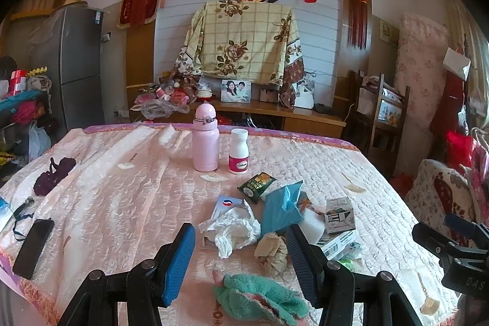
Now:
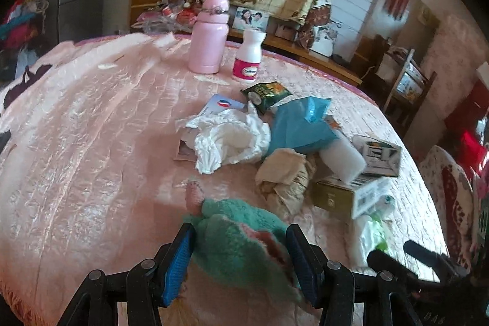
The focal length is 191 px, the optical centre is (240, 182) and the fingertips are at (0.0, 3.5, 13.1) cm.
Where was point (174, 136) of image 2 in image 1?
[200, 234]
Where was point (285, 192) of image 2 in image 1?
[273, 260]
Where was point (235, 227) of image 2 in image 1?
[243, 296]
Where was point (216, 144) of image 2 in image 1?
[227, 239]
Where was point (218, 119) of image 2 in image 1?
[226, 221]
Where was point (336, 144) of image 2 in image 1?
[302, 224]
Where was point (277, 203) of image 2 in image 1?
[269, 267]
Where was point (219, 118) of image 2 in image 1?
[226, 220]
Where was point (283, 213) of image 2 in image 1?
[274, 272]
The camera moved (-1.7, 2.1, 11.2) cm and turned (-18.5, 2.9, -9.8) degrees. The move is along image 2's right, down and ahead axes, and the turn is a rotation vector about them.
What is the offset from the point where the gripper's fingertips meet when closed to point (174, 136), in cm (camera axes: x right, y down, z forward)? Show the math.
In image 1: (200, 234)
Lens distortion: too large to triangulate
Depth ≈ 20.3 cm
Right of the camera ≈ -7.4 cm
Down from the camera ≈ -5.2 cm
Offset = (right, down, depth) − fingertips = (-7.4, -5.2, 20.3) − (0.0, 3.5, 13.1) = (-7.4, -8.7, 7.2) cm
Between the fingers? no
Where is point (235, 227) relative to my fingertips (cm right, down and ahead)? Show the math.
In image 1: (243, 296)
Lens distortion: too large to triangulate
Depth ≈ 10.2 cm
Right of the camera = (x − centre x) × depth / focal length = (235 − 240) × 10.2 / 191 = -0.3 cm
Down from the camera = (y − centre y) × depth / focal length = (227 − 182) × 10.2 / 191 = 2.4 cm
Offset = (right, down, depth) − fingertips = (-0.3, 2.4, 10.2) − (0.0, 3.5, 13.1) = (-0.3, -1.1, -2.9) cm
Between the fingers? maybe
